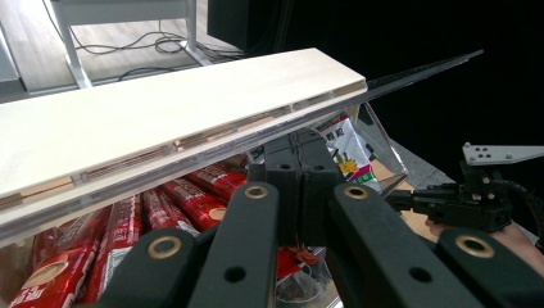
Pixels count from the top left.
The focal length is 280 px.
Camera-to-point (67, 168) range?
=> around 0.123 m
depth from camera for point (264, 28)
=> around 1.704 m
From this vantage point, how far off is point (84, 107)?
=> around 0.153 m
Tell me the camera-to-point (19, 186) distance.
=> around 0.113 m
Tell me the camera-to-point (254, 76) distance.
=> around 0.213 m
